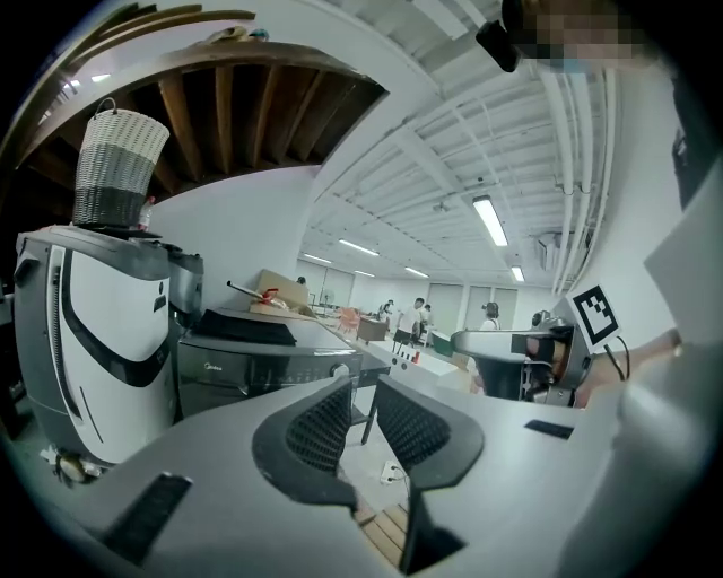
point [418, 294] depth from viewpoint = 224.0 in
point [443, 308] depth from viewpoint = 221.2 in
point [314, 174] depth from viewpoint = 72.4 in
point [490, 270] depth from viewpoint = 160.5 in
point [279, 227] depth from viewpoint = 67.8 in
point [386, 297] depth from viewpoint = 239.0 in
